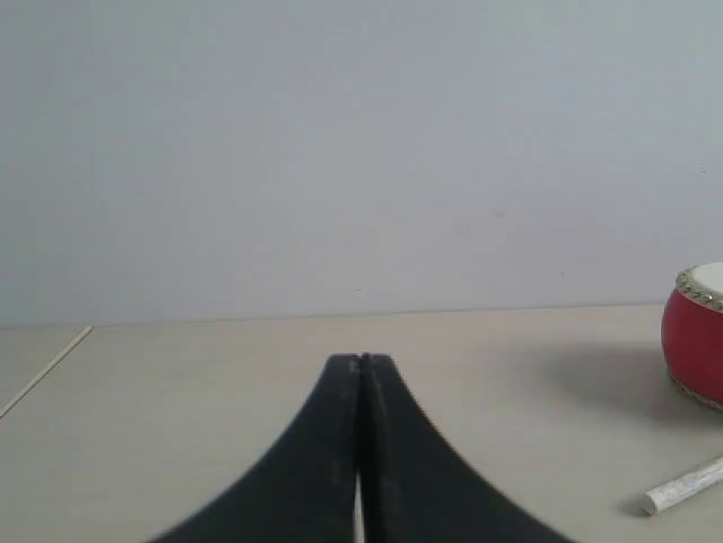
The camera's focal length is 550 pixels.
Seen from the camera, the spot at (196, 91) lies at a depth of 0.60 meters.
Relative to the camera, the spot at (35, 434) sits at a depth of 0.51 meters.
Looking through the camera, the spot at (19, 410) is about 0.55 meters away.
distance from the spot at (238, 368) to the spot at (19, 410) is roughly 0.21 meters
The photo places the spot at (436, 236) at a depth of 0.67 meters.
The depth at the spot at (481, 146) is 0.62 meters.
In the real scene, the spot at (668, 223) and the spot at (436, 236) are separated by 0.27 meters, point to point.
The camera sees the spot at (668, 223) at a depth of 0.65 meters.
